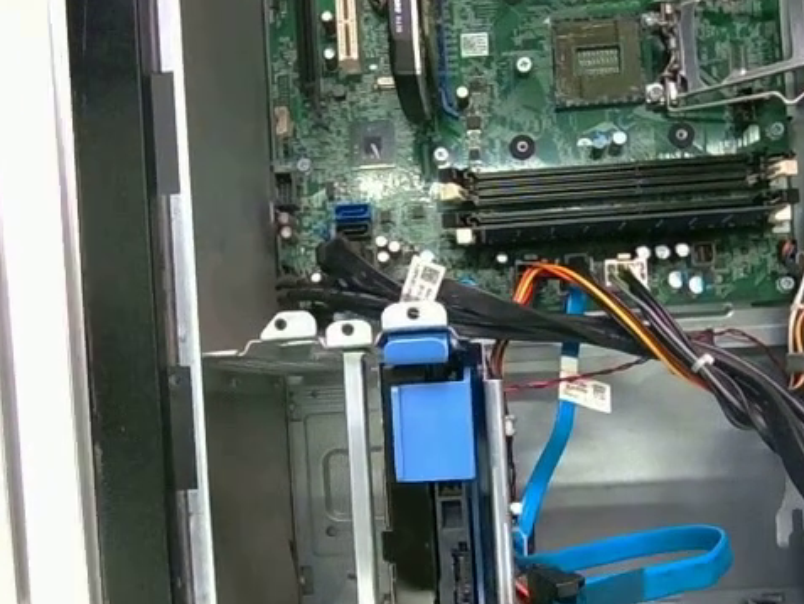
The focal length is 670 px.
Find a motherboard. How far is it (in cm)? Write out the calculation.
Pixel: (487, 127)
Endpoints: (272, 144), (791, 144)
Apparent span = 791 - 272 = 519 px
True span ~ 24.9 cm
Distance from the camera = focal length * true span / apparent span = 670 * 24.9 / 519 = 32.1 cm
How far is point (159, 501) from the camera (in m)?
0.168
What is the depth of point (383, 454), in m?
0.189
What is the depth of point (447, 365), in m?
0.190
